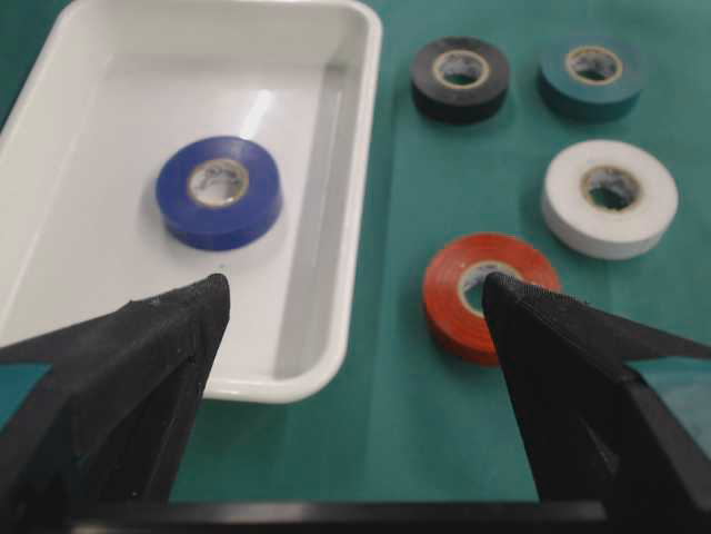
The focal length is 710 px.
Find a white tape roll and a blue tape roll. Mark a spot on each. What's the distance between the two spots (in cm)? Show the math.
White tape roll: at (611, 197), depth: about 43.6 cm
Blue tape roll: at (218, 191), depth: about 43.0 cm
Gap across the image: about 24.2 cm
Depth gap = 43.6 - 43.0 = 0.6 cm
Distance = sqrt(gap across the image^2 + depth gap^2) = sqrt(24.2^2 + 0.6^2) = 24.2 cm
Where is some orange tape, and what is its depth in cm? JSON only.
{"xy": [462, 264], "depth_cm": 39.3}
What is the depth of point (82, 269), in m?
0.42
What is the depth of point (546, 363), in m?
0.12
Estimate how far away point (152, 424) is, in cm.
13.4
